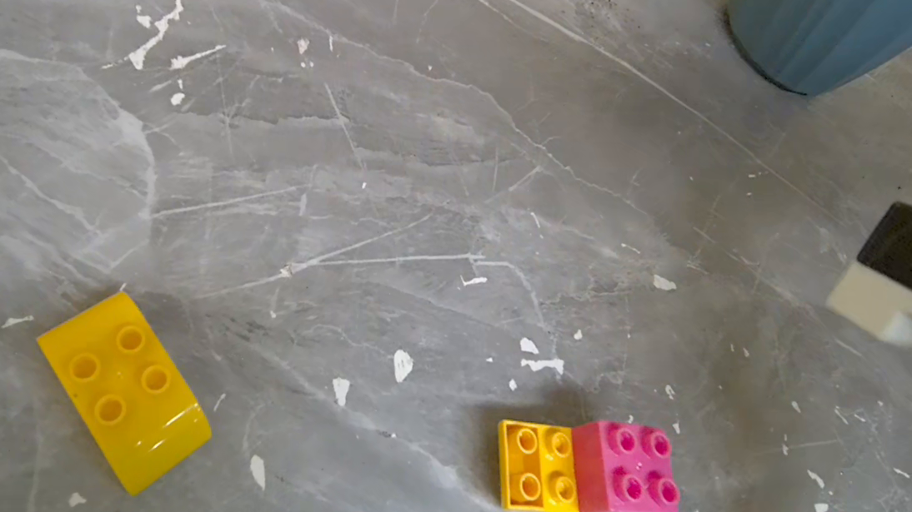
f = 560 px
**To move the pink brick at [622, 453] away from the middle of the image, do I slide it right or left?
A: right
B: left**
A

**If the yellow oblong studded plastic brick at [105, 353] were pushed toward the left edge of the photo, would it get horizontally farther from the pink brick at [622, 453]?
A: yes
B: no**
A

**In a right-to-left scan of the image, is the yellow oblong studded plastic brick at [105, 353] met after or before the midpoint?
A: before
B: after**
B

